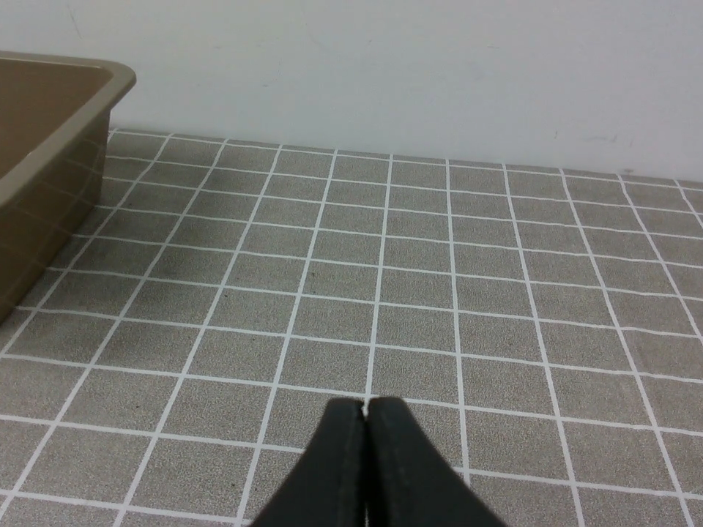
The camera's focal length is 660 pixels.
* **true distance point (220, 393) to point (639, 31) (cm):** 43.3
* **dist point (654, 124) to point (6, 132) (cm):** 51.6
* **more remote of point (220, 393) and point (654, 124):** point (654, 124)
